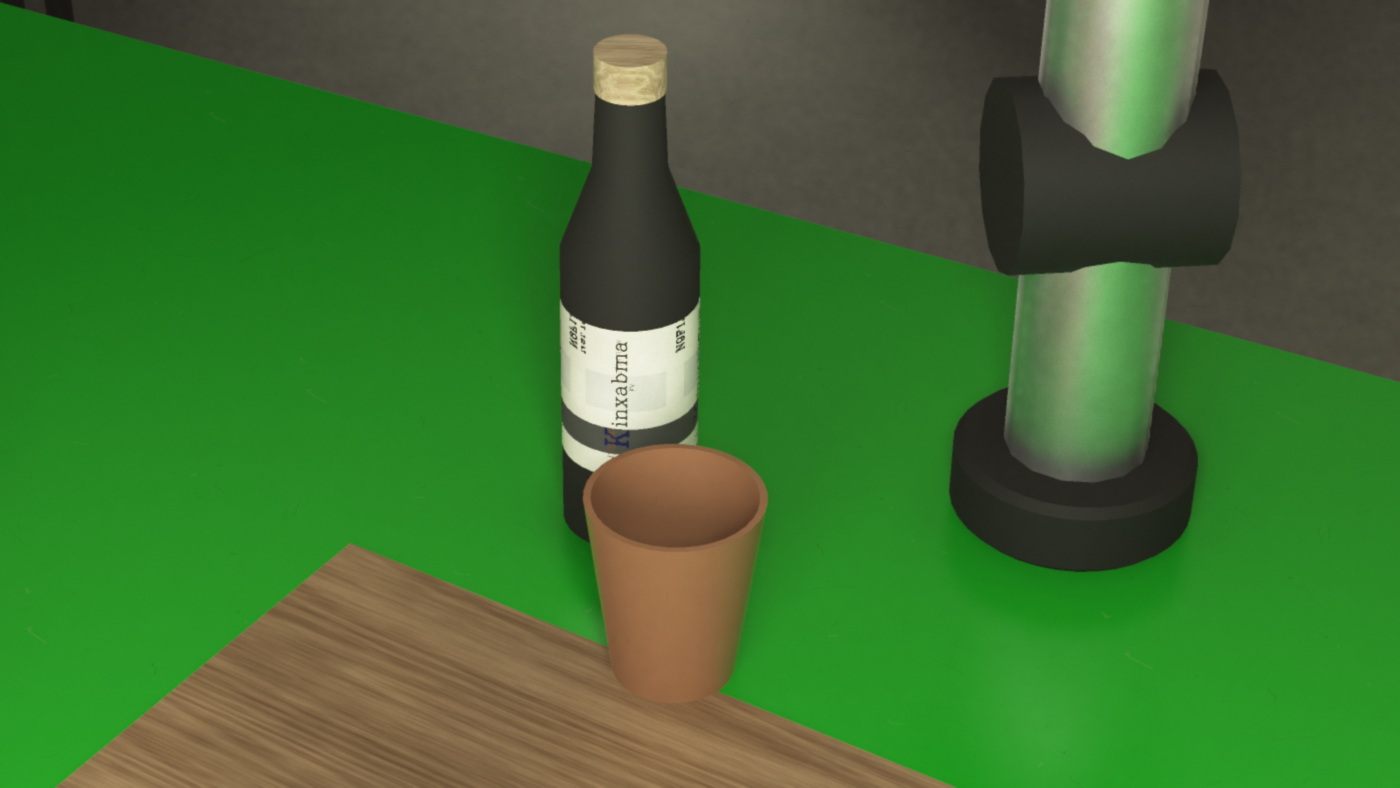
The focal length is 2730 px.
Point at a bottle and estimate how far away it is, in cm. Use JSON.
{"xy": [627, 281], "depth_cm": 113.4}
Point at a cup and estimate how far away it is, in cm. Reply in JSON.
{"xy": [673, 590], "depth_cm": 108.1}
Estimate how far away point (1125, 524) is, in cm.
118.7
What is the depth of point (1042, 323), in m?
1.17
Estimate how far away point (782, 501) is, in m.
1.24
